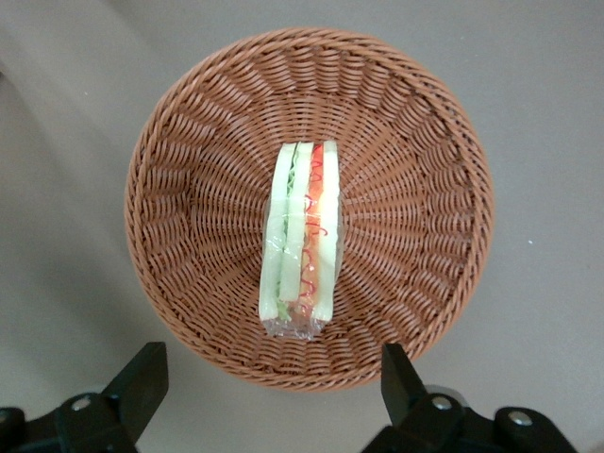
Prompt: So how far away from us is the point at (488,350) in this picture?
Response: approx. 14 inches

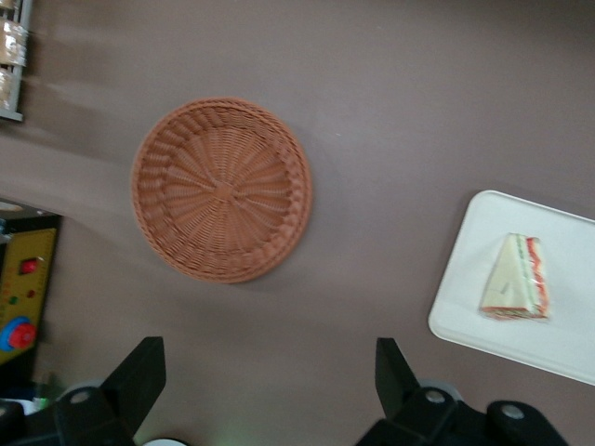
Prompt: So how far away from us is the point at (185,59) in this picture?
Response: approx. 24 inches

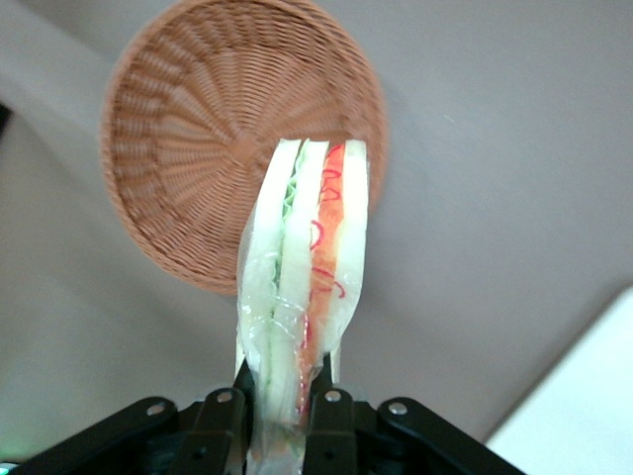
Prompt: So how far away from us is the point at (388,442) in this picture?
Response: approx. 4 inches

